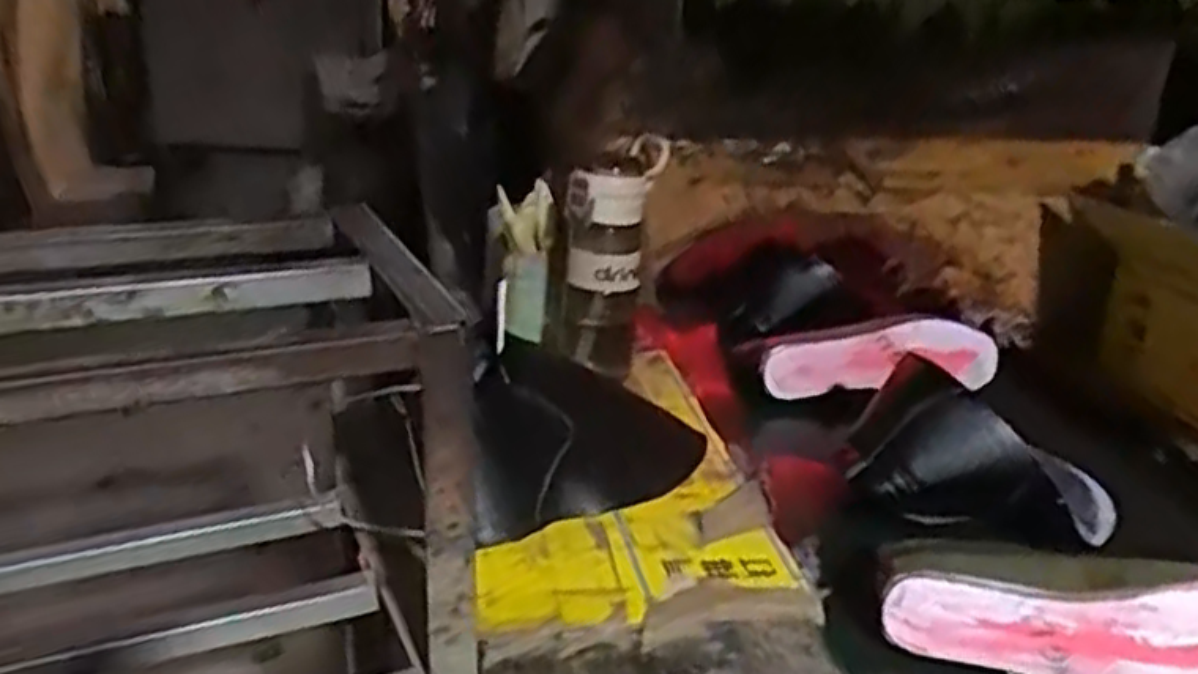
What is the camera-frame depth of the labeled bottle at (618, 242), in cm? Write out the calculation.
Edges: (645, 133), (599, 373)
Actual size parallel to the image plane: about 23.4 cm
Size in the image = sqrt((645 - 599)^2 + (373 - 133)^2) = 244 px
Focal length: about 1010 px
Distance from the camera = focal length * actual size / size in the image = 1010 * 23.4 / 244 = 96.9 cm
